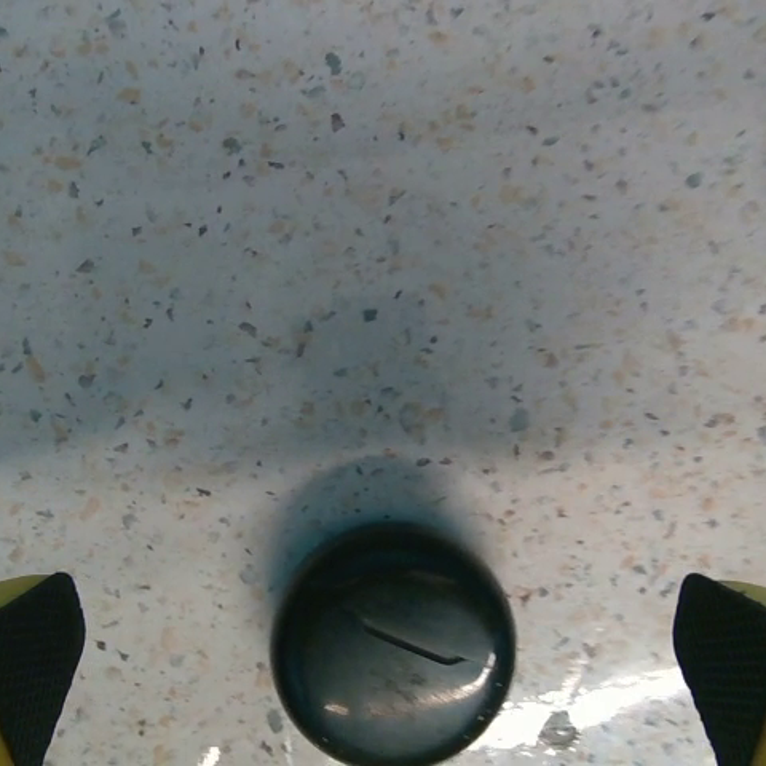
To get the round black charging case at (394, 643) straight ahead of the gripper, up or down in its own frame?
down
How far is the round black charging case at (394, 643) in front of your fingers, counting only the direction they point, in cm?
1.4 cm
